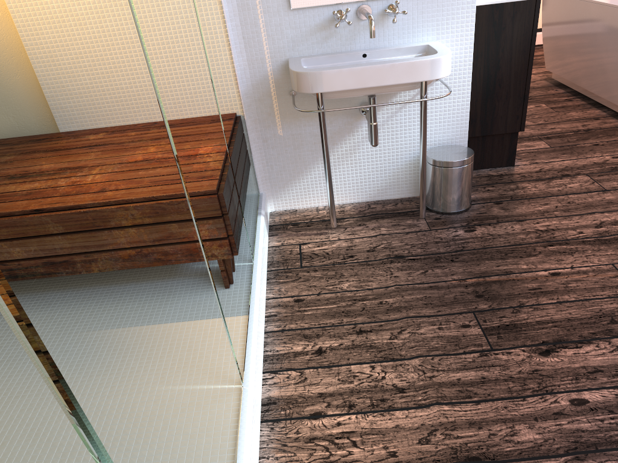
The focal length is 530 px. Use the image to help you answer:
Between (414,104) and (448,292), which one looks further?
(414,104)

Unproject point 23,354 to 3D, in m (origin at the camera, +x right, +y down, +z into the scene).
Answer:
(-0.25, 0.09, 0.47)

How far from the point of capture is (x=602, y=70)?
11.5ft

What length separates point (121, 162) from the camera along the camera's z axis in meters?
0.78

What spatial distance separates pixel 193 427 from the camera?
98 centimetres

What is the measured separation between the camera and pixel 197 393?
1.04 m

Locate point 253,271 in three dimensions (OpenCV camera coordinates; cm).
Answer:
(-22, 7, 206)

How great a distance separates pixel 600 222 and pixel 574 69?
201cm

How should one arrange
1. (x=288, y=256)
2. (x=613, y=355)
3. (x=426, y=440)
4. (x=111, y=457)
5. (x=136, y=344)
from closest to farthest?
(x=111, y=457), (x=136, y=344), (x=426, y=440), (x=613, y=355), (x=288, y=256)

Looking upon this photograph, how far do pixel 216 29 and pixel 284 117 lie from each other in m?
0.63

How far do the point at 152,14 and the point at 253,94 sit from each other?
1384mm

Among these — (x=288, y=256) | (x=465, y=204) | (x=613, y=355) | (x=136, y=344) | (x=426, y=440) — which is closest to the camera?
(x=136, y=344)

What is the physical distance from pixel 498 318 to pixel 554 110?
2.44m

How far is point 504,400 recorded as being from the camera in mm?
1568

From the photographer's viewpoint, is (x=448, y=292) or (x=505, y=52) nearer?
(x=448, y=292)

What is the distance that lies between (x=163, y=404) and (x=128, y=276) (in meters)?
0.22

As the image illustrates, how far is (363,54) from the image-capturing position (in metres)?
2.32

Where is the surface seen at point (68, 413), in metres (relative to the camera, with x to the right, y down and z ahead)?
(-0.24, 0.16, 0.54)

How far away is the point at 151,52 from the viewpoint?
1029 millimetres

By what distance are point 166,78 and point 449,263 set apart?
1.45m

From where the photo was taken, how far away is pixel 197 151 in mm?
1315

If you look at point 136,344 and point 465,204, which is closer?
point 136,344

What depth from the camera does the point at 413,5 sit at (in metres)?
2.26
